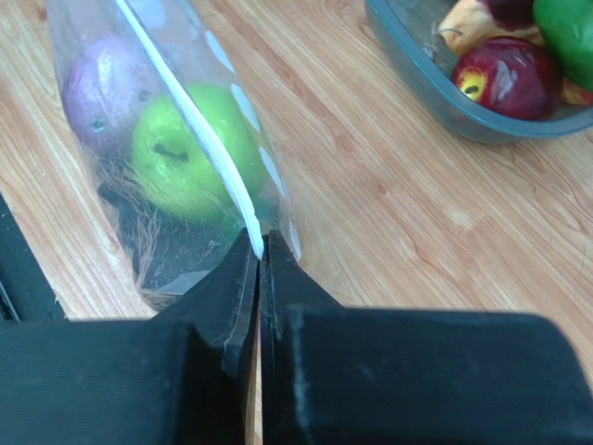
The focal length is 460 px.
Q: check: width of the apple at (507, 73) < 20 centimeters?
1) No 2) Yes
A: 2
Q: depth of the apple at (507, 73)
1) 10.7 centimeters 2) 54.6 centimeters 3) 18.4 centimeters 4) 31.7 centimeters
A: 4
